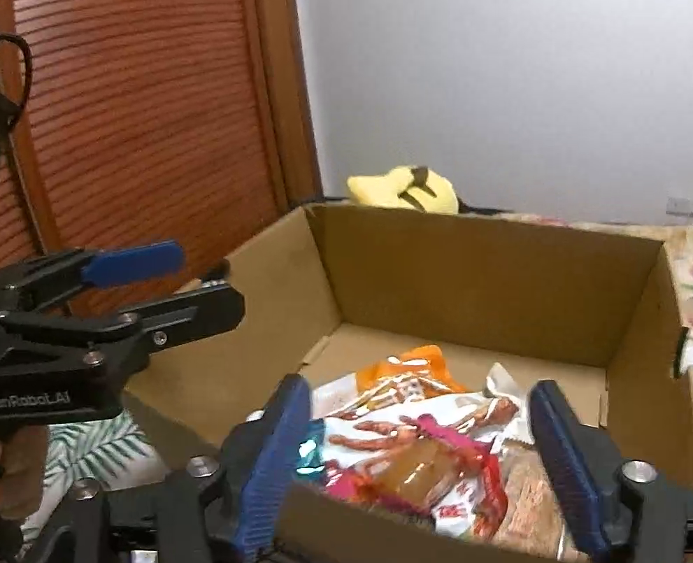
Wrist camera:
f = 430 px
Which of the spot at x=512, y=184 and the spot at x=524, y=380 is at the front, depth-wise? Answer in a sentence. The spot at x=524, y=380 sits closer.
If you stretched a string from the spot at x=210, y=317 straight to the spot at x=524, y=380, how long would it be? Give it in centimetres. Answer in a sentence. I get 26 centimeters.
I need to know: is the spot at x=210, y=317 nearer the camera than the spot at x=524, y=84 is? (Y/N) Y
